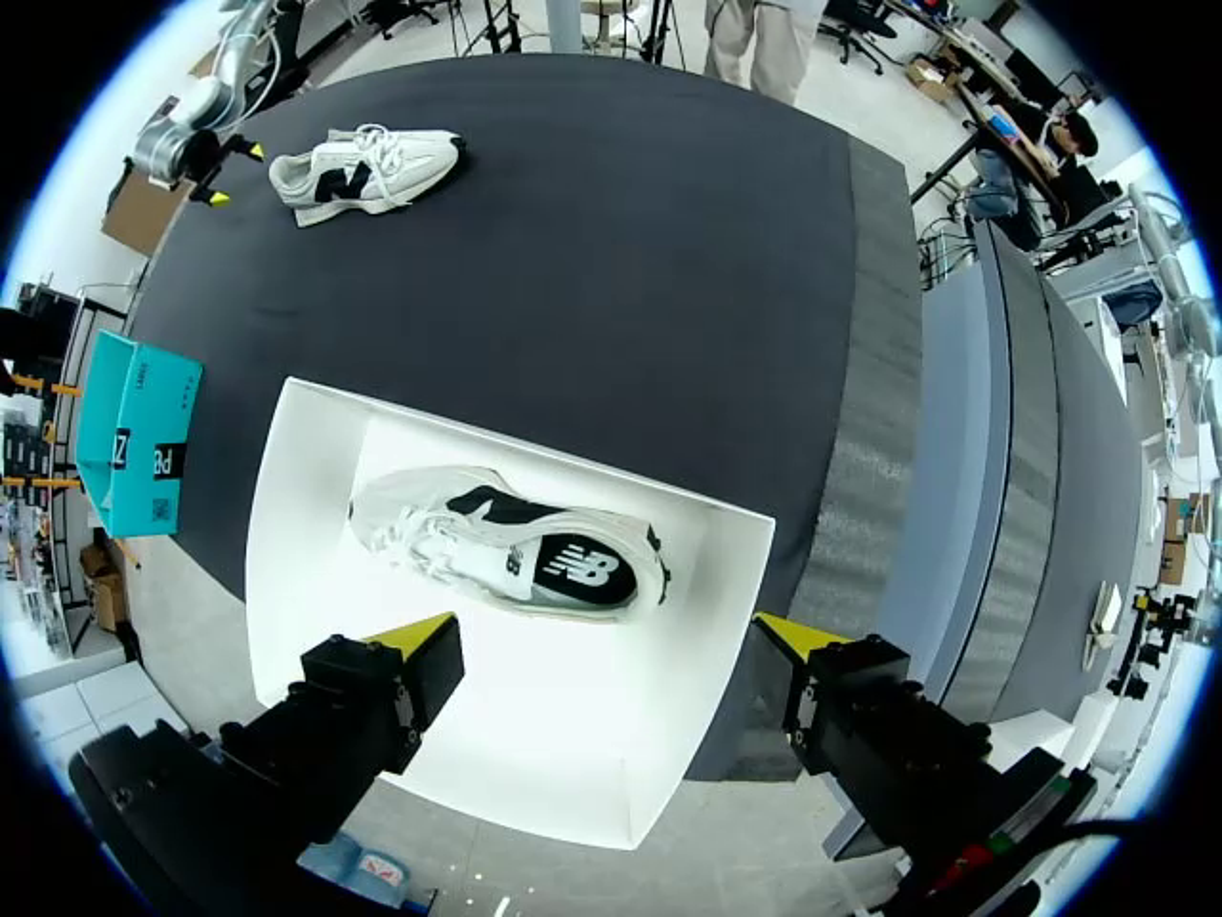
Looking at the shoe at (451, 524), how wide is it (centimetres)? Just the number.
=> 8.4
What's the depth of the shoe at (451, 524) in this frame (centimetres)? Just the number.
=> 29.0
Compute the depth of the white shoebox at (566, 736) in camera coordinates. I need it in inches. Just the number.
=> 14.3
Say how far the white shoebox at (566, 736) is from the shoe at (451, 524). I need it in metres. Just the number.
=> 0.265
